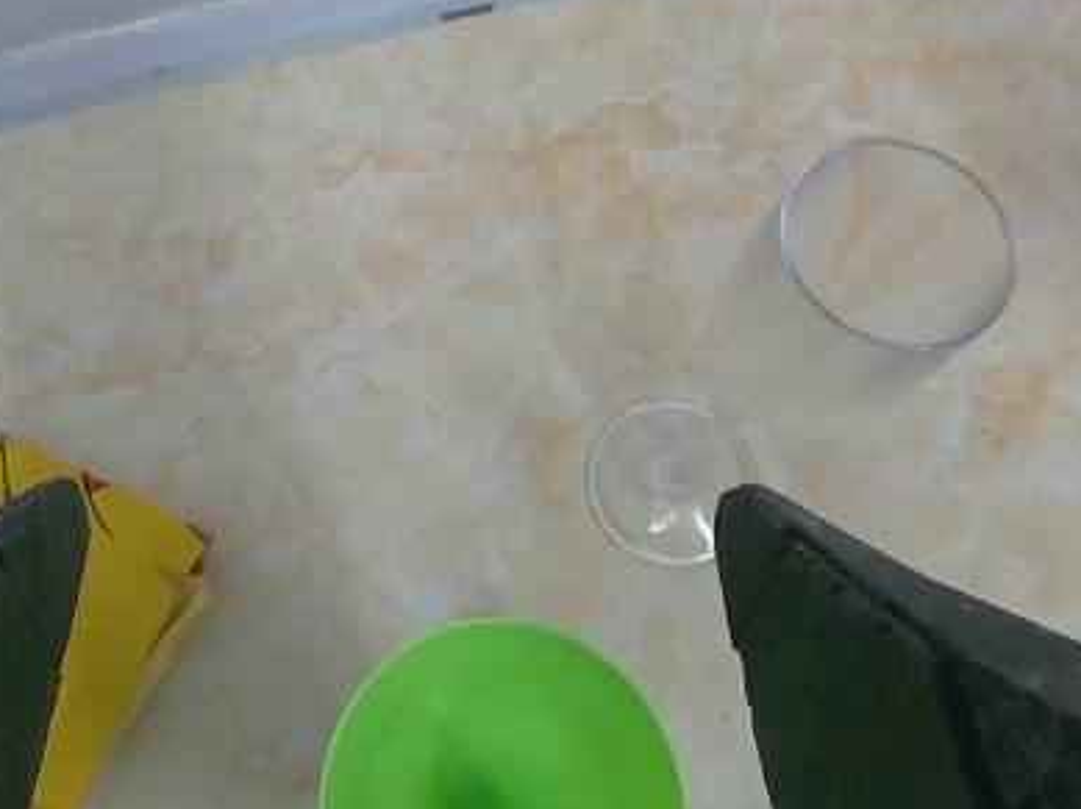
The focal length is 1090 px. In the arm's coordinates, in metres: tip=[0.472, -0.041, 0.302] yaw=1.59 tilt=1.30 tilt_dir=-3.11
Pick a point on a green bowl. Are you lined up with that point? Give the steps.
Green bowl: at (501, 796)
Going straight down, the gripper lands at: (423, 658)
Error right in the image ≈ 0.018 m
Error up in the image ≈ -0.028 m
Image right, in the arm's axes = (cos(yaw), sin(yaw)) = (cos(1.59), sin(1.59)) = (-0.019, 1.000)
Image up, in the arm's axes = (-sin(yaw), cos(yaw)) = (-1.000, -0.019)
Move = error right × image right + error up × image up = 0.018 × (-0.019, 1.000) + (-0.028) × (-1.000, -0.019) = (0.028, 0.019) m
New position = tip + move = (0.472, -0.041) + (0.028, 0.019) = (0.500, -0.022) m
Distance to move = √(0.028² + 0.019²) = 0.034 m
Lined up (within 0.02 m)? 0.034 ≥ 0.02, so no
